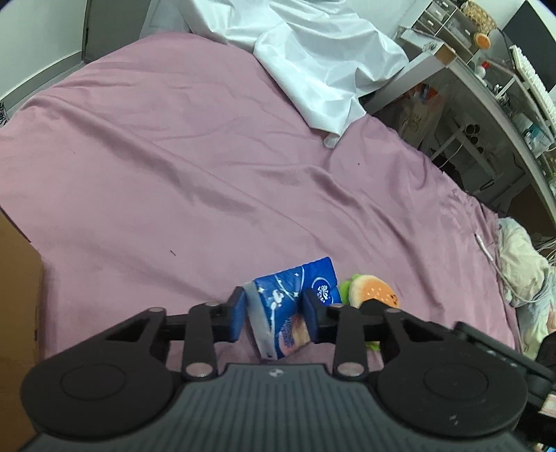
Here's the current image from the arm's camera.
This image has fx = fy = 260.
Q: In this picture, how far from the camera is the point at 329,74?
A: about 505 millimetres
Q: What's the range from the camera to the point at 412,308?
A: about 236 millimetres
Q: Taking the point at 140,202 as the closer one, how much farther is the point at 160,23?
A: about 282 millimetres
Q: Looking at this photo, what's the depth of the point at 143,37?
A: about 494 millimetres
Q: Depth of the point at 220,95 from the viewer?
A: about 307 millimetres
